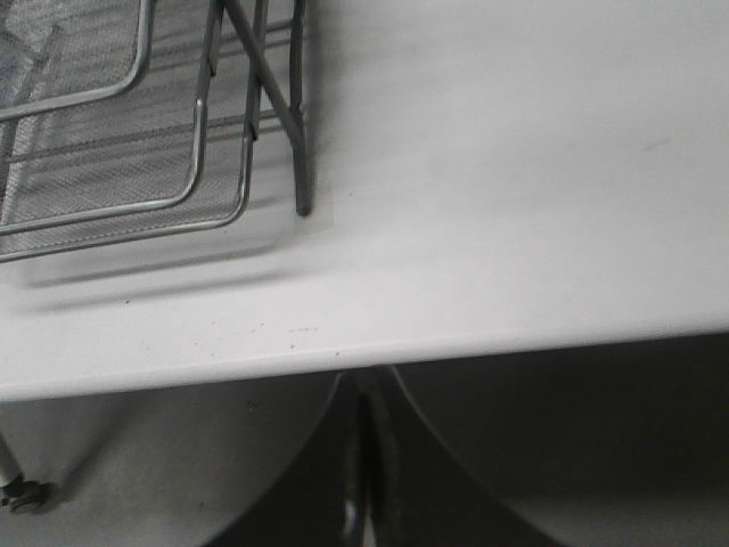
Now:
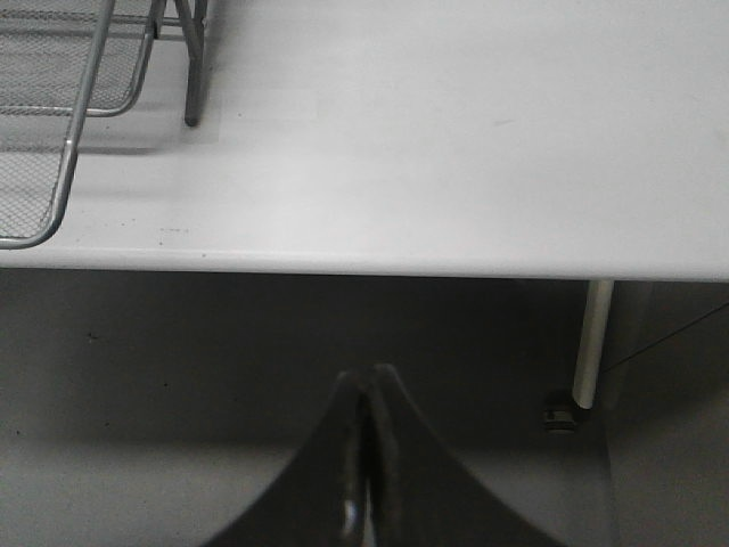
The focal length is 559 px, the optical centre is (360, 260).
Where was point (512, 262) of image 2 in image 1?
[703, 315]
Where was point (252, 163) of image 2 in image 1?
[371, 244]
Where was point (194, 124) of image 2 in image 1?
[306, 214]
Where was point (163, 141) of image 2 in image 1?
[280, 237]
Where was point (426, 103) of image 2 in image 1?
[554, 140]
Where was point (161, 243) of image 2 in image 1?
[291, 346]
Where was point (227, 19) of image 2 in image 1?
[324, 98]
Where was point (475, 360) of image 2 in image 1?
[649, 395]
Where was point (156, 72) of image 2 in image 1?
[264, 167]
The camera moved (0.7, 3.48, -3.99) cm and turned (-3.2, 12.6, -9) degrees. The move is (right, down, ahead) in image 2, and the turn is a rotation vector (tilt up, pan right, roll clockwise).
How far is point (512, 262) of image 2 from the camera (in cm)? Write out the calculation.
Match in image 1: (703, 315)
Lens distortion: small
Without the rotation = (703, 315) rotated by (3.2, -12.6, 9) degrees = (542, 318)
Parallax in y = 318 − 262 = 56 px
Pixels from centre = 318 − 260 = 58 px
Depth = (focal length × move down − pixels from centre × move ahead) ÷ parallax = (559 × 3.48 − 58 × (-3.99)) ÷ 56 = (1945.32 − (-231.42)) ÷ 56 = 2176.74 ÷ 56 = 38.9 cm
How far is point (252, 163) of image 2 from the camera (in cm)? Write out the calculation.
Match in image 1: (371, 244)
Lens distortion: small
Without the rotation = (371, 244) rotated by (3.2, -12.6, 9) degrees = (252, 204)
Parallax in y = 204 − 163 = 41 px
Pixels from centre = 204 − 260 = -56 px
Depth = (focal length × move down − pixels from centre × move ahead) ÷ parallax = (559 × 3.48 − (-56) × (-3.99)) ÷ 41 = (1945.32 − 223.44) ÷ 41 = 1721.88 ÷ 41 = 42.0 cm
